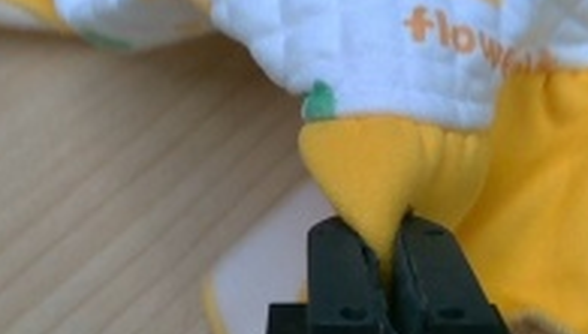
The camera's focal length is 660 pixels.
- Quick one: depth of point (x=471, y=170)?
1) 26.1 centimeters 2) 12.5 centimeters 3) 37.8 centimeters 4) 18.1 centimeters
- 2
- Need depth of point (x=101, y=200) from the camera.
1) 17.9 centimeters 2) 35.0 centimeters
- 1
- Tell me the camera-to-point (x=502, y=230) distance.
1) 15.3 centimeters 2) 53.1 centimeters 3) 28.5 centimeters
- 1
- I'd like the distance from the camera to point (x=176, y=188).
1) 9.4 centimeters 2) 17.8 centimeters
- 2
